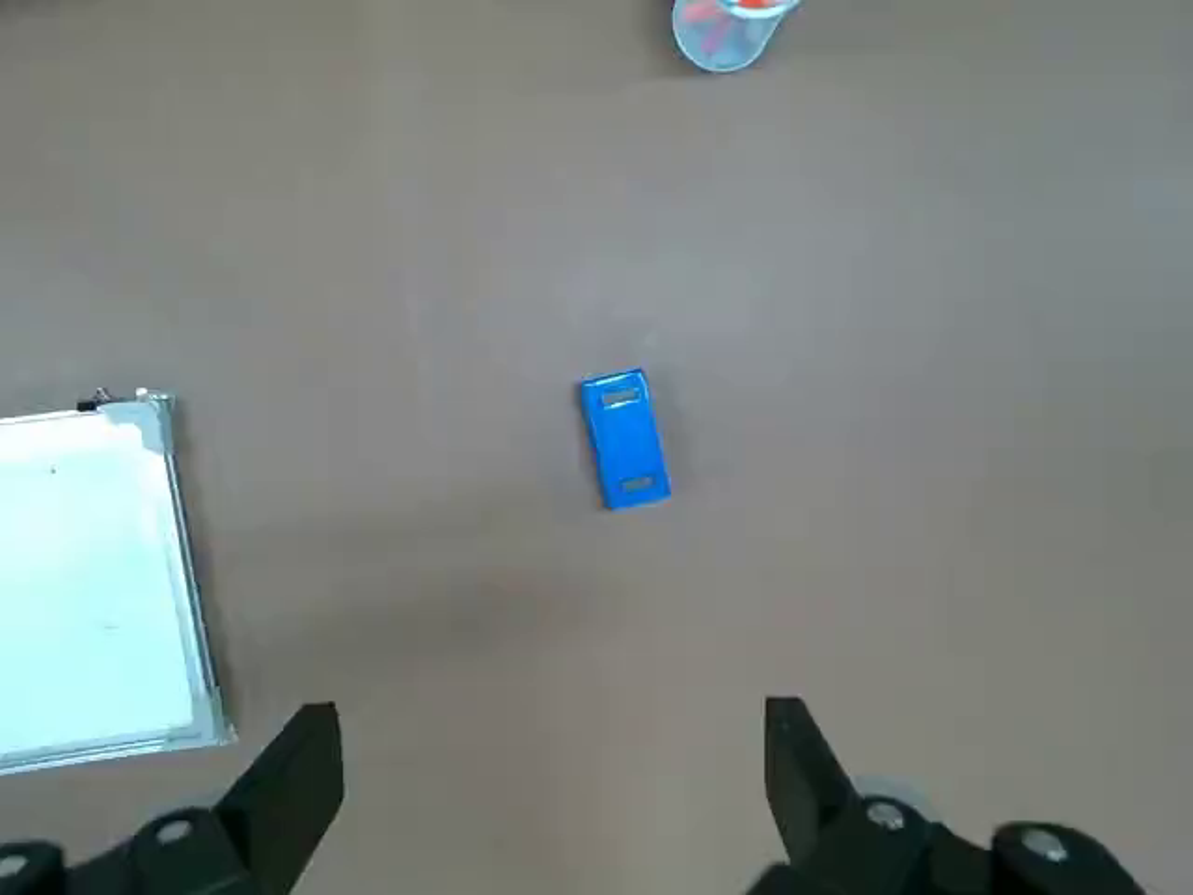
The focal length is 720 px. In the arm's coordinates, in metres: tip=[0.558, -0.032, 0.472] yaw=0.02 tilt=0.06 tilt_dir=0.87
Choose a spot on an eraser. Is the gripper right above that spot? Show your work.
Eraser: pixel (627, 439)
Where the gripper would land: (568, 477)
Gap right in the picture ≈ 0.048 m
Gap up in the picture ≈ 0.035 m
Picture right, in the arm's axes = (cos(yaw), sin(yaw)) = (cos(0.02), sin(0.02)) = (1.000, 0.020)
Picture up, in the arm's axes = (-sin(yaw), cos(yaw)) = (-0.020, 1.000)
Move = gap right × picture right + gap up × picture up = 0.048 × (1.000, 0.020) + 0.035 × (-0.020, 1.000) = (0.047, 0.036) m
Goal = tip + move = (0.558, -0.032) + (0.047, 0.036) = (0.605, 0.004) m
Distance to move = √(0.047² + 0.036²) = 0.059 m
Lined up (within 0.02 m)? 0.059 ≥ 0.02, so no
